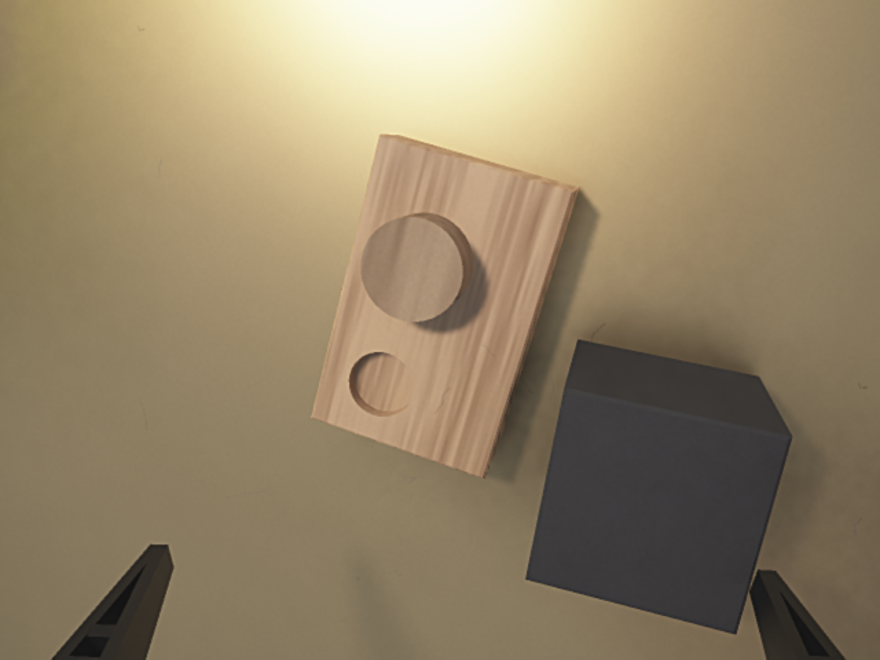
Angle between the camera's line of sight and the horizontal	72 degrees
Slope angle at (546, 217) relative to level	0 degrees
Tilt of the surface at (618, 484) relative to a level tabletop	0 degrees
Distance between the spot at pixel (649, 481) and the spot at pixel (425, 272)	5.6 centimetres
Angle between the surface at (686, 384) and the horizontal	90 degrees
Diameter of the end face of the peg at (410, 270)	2.0 centimetres
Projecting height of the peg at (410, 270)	1.1 centimetres
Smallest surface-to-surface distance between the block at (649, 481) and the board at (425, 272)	0.9 centimetres
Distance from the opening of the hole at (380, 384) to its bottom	0.4 centimetres
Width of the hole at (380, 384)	1.4 centimetres
